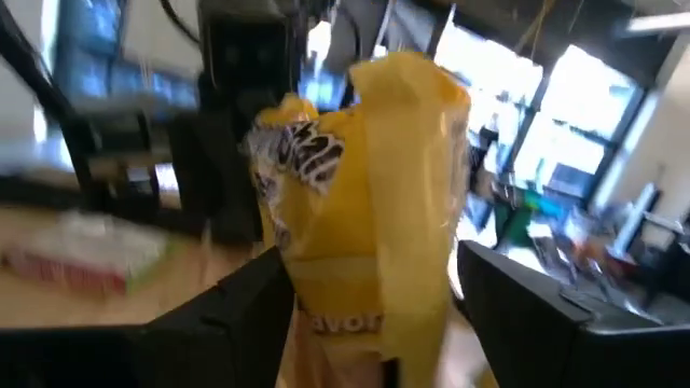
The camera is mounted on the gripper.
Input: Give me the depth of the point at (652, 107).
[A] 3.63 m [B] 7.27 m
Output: [A]
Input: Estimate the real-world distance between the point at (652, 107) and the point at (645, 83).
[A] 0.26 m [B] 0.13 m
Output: [A]
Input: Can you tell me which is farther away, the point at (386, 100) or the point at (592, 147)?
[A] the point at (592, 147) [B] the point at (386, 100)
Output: [A]
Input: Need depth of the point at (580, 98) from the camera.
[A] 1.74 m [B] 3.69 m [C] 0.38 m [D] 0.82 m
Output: [B]
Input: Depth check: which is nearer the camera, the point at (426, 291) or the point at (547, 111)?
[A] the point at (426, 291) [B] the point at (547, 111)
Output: [A]
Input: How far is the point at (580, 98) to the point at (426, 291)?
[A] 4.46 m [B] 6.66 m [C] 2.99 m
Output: [A]
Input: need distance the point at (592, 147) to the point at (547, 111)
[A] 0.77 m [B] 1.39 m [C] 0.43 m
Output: [A]
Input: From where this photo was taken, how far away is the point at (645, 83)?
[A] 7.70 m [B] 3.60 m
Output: [B]
